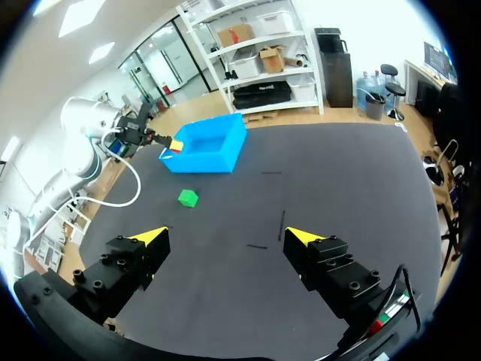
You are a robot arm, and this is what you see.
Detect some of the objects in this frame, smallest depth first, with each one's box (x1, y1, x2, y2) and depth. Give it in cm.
1. green cube: [178, 190, 198, 208]; 35.1 cm
2. blue plastic bin: [159, 114, 247, 173]; 50.1 cm
3. black cabinet: [321, 52, 353, 108]; 110.3 cm
4. cardboard box: [259, 45, 285, 74]; 118.0 cm
5. white metal shelf: [221, 65, 313, 89]; 126.0 cm
6. clear plastic storage box: [229, 45, 263, 79]; 130.5 cm
7. white metal shelf: [234, 99, 319, 114]; 158.9 cm
8. black bag: [233, 81, 291, 109]; 169.3 cm

